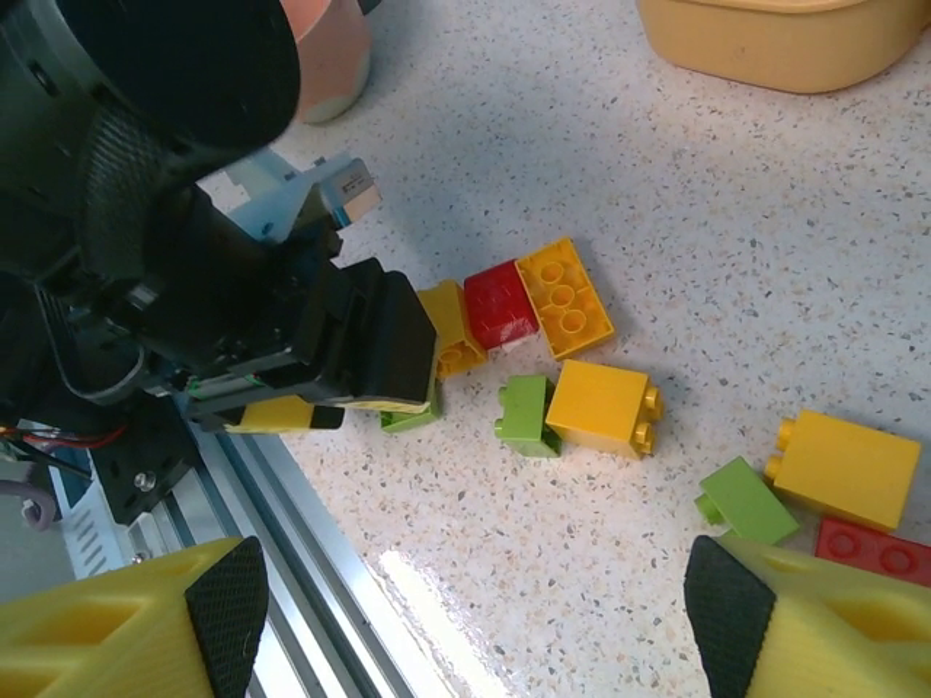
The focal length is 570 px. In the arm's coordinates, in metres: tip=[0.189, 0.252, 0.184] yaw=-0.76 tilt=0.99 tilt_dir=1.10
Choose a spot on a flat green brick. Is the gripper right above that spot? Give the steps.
Flat green brick: pixel (749, 502)
Where the gripper would land: (641, 612)
Gap right in the image ≈ 0.048 m
Gap up in the image ≈ 0.034 m
Image right, in the arm's axes = (cos(yaw), sin(yaw)) = (cos(-0.76), sin(-0.76)) = (0.725, -0.689)
Image up, in the arm's axes = (-sin(yaw), cos(yaw)) = (0.689, 0.725)
Move = gap right * image right + gap up * image up = 0.048 * (0.725, -0.689) + 0.034 * (0.689, 0.725) = (0.058, -0.008) m
Target = tip + move = (0.189, 0.252) + (0.058, -0.008) = (0.247, 0.244) m
Distance to move = sqrt(0.058^2 + (-0.008)^2) = 0.059 m
Lined up (within 0.02 m)? 0.059 >= 0.02, so no
